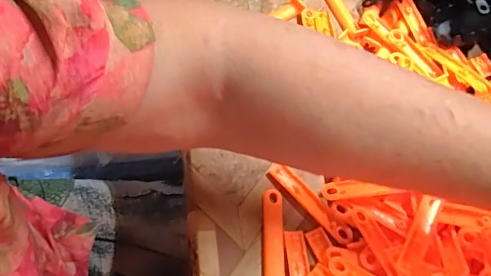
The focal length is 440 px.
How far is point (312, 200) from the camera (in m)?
0.334
